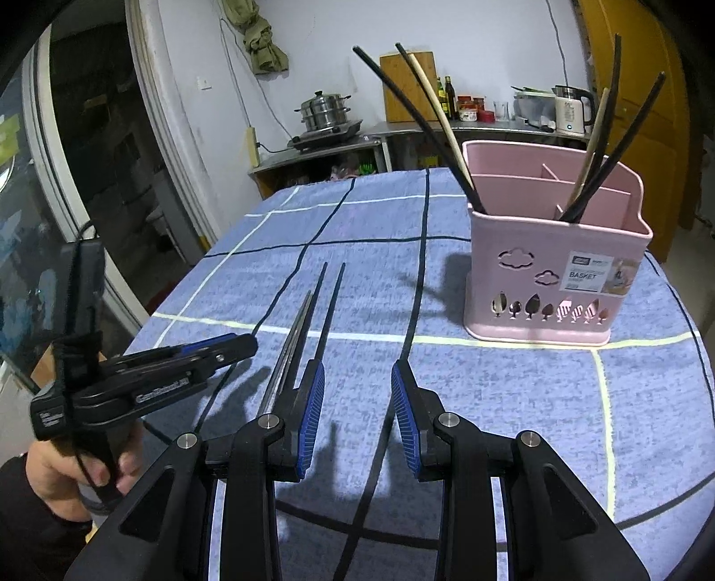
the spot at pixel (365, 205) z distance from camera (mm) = 464
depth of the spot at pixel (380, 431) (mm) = 174
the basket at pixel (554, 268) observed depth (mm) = 149
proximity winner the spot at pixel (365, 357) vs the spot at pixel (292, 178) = spot at pixel (365, 357)
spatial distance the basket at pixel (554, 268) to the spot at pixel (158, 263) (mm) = 3299
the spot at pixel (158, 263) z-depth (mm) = 2467
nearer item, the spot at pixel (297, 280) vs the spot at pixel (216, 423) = spot at pixel (216, 423)
